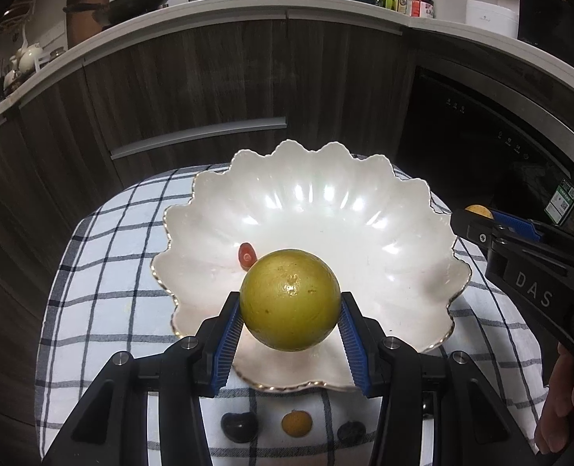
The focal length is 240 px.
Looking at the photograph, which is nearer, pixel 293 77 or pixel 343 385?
pixel 343 385

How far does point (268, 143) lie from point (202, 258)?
58.5 cm

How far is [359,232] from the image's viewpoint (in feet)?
0.906

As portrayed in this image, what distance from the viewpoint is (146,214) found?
30.4cm

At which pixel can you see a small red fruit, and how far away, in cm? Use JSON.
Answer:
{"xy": [246, 255], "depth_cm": 23.5}

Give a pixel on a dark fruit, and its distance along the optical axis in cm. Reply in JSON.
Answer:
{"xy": [238, 425], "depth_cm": 12.9}

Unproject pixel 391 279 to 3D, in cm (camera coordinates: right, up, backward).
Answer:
(10.7, -4.7, -22.7)

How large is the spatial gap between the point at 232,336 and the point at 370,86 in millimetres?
791

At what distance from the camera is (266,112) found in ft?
2.132

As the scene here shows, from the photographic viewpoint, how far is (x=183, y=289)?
0.181m

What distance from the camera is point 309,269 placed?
0.097 m

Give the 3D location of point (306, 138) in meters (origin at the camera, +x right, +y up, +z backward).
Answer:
(0.062, 0.306, -0.739)

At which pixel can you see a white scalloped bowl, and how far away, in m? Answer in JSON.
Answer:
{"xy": [312, 205], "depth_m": 0.303}

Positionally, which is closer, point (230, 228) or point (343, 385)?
point (343, 385)

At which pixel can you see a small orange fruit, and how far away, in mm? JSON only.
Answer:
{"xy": [296, 423], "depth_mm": 133}

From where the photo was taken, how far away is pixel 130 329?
19.3 cm

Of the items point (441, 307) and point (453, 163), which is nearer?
point (441, 307)

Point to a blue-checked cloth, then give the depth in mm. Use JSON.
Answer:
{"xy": [108, 284], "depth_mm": 225}

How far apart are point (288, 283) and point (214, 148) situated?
2.315 feet

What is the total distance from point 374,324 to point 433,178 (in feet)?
2.336

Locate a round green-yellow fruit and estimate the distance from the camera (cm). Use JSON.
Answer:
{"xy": [290, 300], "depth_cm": 8.9}

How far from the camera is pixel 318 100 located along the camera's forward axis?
2.117ft

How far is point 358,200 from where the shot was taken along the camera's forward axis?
29.1 centimetres
